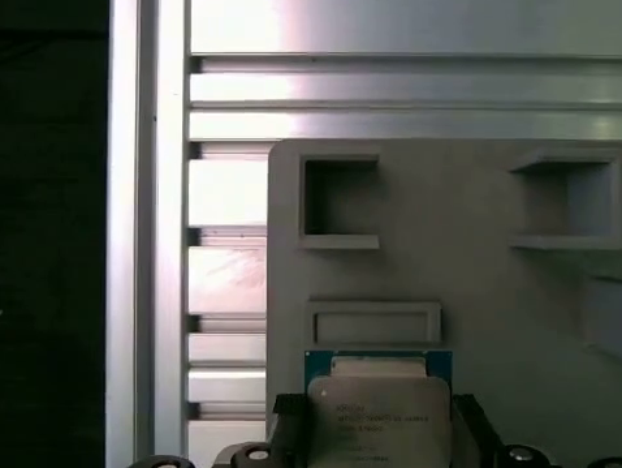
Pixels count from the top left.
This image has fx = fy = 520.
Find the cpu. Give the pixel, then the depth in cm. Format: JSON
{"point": [378, 439], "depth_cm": 15.3}
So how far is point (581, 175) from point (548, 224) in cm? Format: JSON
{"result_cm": 2.7}
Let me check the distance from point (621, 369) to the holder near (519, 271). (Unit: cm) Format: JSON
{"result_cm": 6.4}
